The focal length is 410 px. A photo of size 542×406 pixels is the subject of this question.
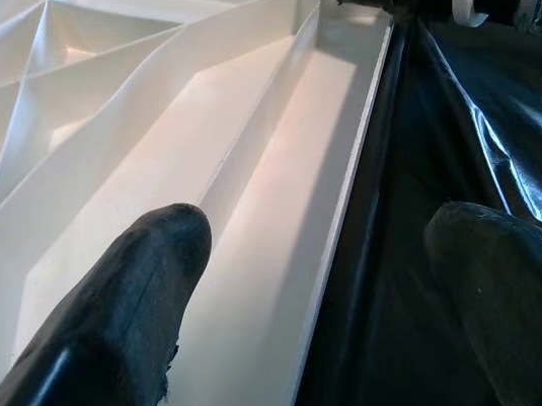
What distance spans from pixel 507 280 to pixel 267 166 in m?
0.135

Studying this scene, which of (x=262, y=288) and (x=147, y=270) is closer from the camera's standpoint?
(x=147, y=270)

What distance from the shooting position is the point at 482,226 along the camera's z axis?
0.080 m

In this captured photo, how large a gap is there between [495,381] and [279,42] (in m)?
0.231

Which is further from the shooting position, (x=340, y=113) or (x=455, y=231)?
(x=340, y=113)

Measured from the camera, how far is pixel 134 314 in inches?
2.50

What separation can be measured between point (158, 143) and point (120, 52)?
49 mm

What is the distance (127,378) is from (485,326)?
6.3 centimetres

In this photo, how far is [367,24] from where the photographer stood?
0.900 feet

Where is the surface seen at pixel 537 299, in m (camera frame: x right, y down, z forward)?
(0.042, 0.015, 0.064)

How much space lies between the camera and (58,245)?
0.513ft

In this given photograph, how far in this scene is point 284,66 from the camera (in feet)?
0.682

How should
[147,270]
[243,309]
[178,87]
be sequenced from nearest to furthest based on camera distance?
1. [147,270]
2. [243,309]
3. [178,87]

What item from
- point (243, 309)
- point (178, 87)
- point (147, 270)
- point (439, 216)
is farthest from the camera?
point (178, 87)

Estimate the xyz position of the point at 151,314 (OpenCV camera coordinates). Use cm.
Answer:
(-2.0, 1.8, 6.9)

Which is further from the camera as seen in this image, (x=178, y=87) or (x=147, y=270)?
(x=178, y=87)

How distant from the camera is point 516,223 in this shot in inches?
2.95

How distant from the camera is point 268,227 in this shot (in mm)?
176

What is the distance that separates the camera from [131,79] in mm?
184

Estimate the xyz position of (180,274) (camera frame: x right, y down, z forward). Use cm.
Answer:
(-1.8, 1.4, 8.2)

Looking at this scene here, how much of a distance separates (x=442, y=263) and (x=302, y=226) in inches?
3.42

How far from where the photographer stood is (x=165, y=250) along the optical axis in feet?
0.247

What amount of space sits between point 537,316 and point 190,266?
64 mm
